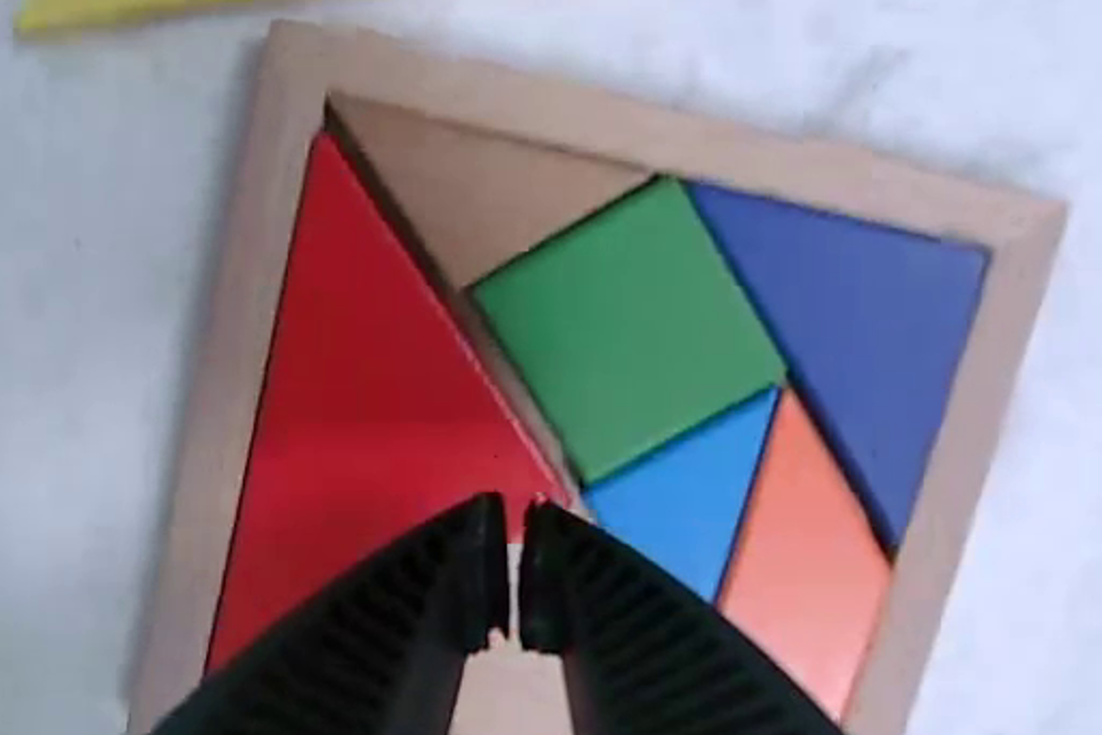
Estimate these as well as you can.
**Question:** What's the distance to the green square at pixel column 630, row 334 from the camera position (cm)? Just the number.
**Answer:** 14

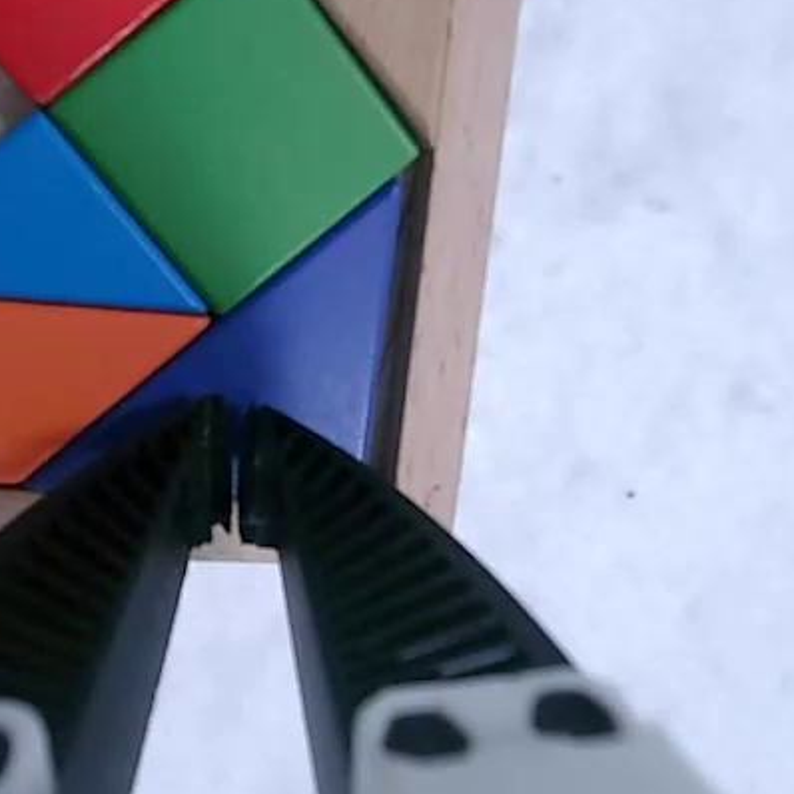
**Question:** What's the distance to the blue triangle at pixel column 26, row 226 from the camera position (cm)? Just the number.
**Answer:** 11

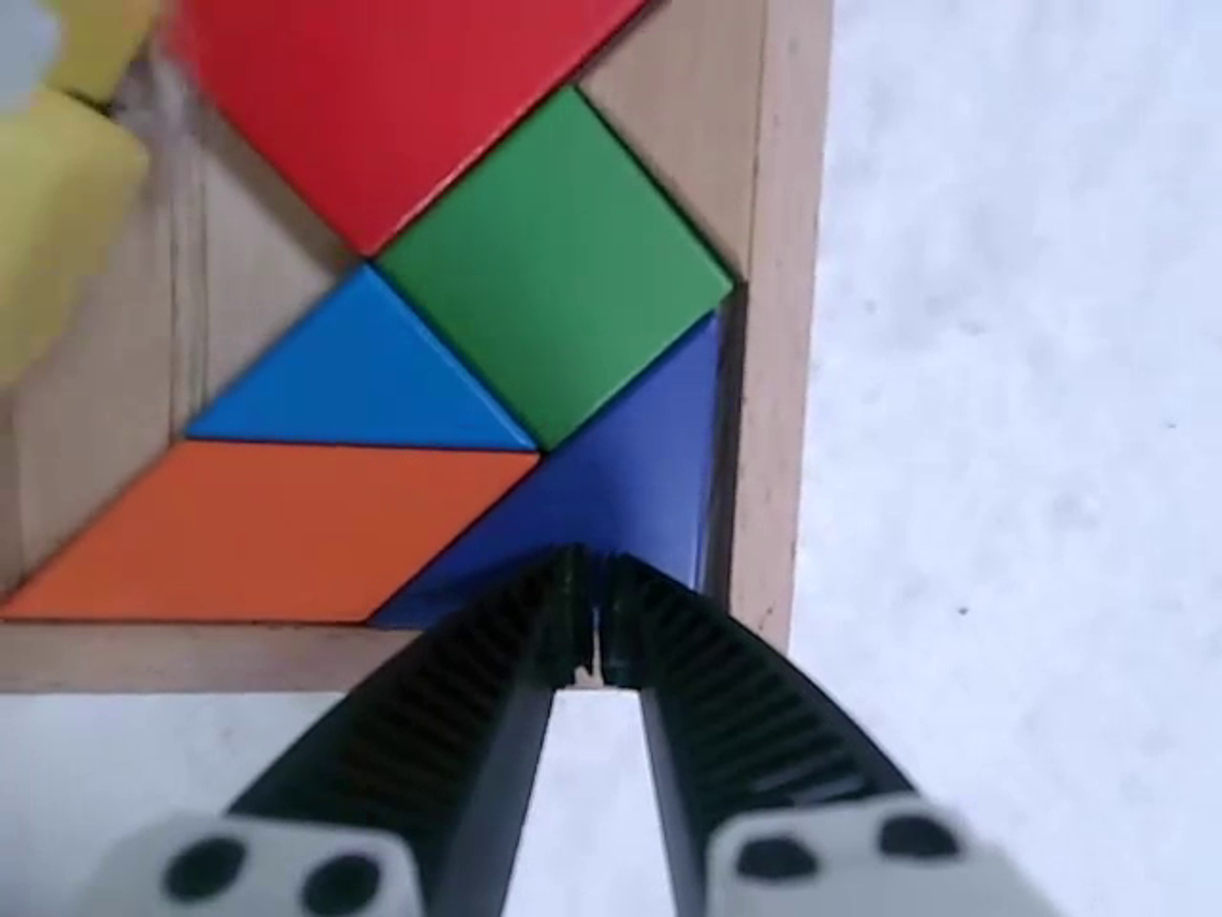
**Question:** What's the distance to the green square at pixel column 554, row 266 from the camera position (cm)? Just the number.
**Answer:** 11

